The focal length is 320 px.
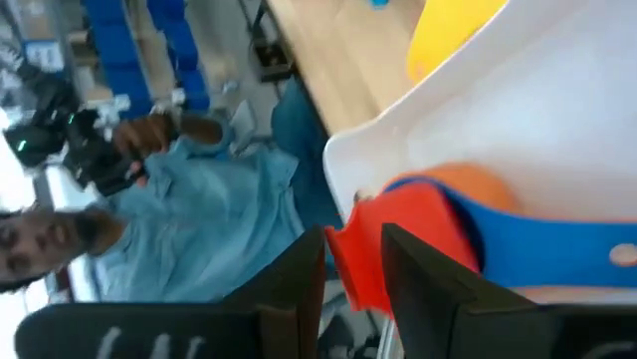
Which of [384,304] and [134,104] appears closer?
[384,304]

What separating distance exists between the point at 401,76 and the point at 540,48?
0.342ft

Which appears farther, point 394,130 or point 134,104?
point 134,104

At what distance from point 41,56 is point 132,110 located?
2.820ft

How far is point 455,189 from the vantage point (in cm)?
16.8

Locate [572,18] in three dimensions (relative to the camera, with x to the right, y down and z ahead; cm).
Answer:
(12.2, -7.9, 15.3)

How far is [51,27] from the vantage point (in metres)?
2.699

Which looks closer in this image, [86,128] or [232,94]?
[86,128]

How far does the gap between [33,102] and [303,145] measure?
1.734ft

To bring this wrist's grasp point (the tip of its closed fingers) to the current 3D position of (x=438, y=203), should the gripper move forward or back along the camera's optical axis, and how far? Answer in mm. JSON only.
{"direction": "forward", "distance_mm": 49}

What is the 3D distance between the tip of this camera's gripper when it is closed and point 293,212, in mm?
813

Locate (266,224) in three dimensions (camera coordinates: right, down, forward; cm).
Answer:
(-14.6, 11.8, 89.7)

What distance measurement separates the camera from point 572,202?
0.177 metres

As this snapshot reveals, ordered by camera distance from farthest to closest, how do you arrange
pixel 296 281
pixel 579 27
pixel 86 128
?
1. pixel 86 128
2. pixel 579 27
3. pixel 296 281

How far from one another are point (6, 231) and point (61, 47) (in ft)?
9.574

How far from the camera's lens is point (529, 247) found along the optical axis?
0.459 feet

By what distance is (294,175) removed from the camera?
2.937 feet

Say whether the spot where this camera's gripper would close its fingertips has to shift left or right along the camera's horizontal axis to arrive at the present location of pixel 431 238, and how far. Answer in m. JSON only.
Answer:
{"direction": "right", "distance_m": 0.042}

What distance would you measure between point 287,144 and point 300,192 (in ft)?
0.456

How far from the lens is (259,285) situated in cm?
6.4

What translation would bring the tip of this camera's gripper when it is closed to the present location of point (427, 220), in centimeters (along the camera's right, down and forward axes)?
(4.1, 0.0, 4.5)

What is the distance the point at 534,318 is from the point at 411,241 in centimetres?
5.0

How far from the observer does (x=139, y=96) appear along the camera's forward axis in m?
2.633

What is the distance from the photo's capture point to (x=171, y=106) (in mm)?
2777

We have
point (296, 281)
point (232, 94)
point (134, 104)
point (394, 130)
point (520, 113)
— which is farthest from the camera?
point (232, 94)

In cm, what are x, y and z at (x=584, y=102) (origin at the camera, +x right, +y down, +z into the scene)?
(13.3, -4.0, 15.9)

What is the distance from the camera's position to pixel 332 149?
0.790 ft
